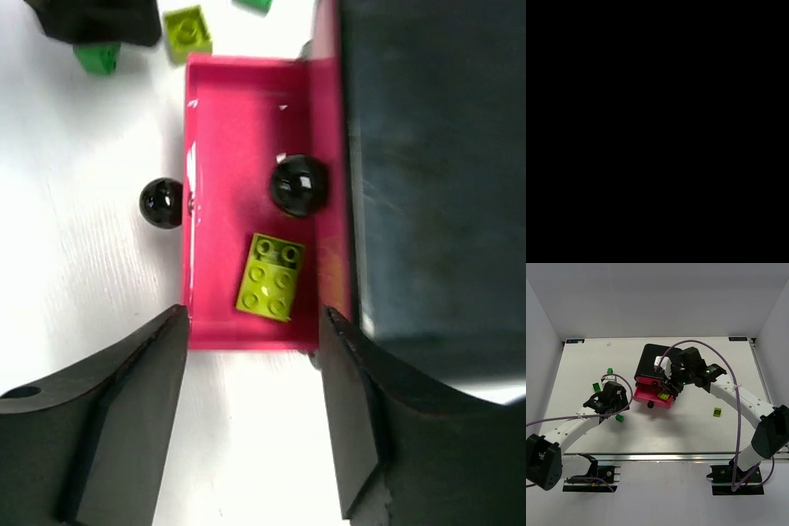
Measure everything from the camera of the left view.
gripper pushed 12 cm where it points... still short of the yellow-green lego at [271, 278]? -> No
